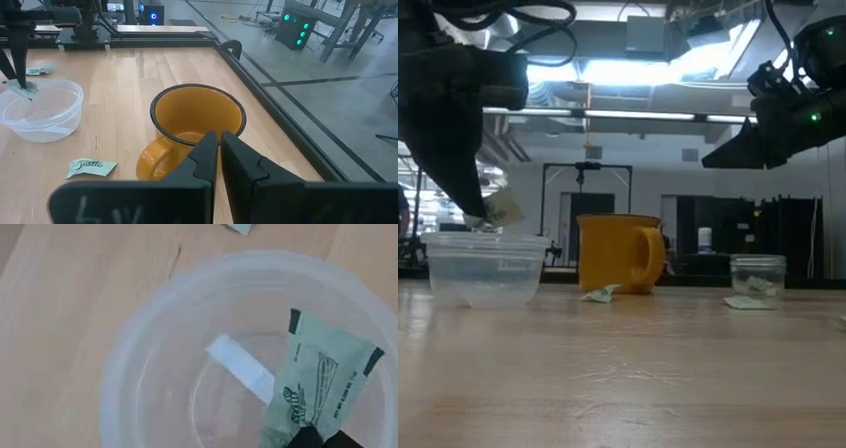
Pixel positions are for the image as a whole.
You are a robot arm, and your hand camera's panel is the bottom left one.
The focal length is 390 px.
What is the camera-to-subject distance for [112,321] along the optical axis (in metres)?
0.193

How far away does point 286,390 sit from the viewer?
0.349 ft

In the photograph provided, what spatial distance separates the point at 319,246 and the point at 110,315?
0.106 metres

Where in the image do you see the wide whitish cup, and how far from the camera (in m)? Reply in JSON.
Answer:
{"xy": [142, 366], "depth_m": 0.140}

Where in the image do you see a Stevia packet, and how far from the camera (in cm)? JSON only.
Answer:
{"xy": [317, 383], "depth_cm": 9.9}

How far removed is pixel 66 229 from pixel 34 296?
1.39 inches

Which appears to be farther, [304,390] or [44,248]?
[44,248]

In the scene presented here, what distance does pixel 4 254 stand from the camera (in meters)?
0.206

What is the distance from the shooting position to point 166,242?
0.197m

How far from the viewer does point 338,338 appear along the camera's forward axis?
0.095 m

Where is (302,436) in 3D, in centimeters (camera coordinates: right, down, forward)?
(2.5, 2.5, 9.1)

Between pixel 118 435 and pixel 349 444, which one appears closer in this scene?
pixel 349 444

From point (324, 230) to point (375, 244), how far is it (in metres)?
0.026

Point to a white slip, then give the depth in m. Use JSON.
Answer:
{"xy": [239, 365], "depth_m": 0.178}

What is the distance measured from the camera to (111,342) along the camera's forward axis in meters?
0.191

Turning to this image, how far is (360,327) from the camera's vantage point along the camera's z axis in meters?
0.133

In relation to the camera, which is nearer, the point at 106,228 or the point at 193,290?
the point at 193,290

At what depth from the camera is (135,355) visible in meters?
0.136

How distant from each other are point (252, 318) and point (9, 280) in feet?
0.386

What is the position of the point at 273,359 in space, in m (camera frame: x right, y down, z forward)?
(0.035, 0.011, 0.177)
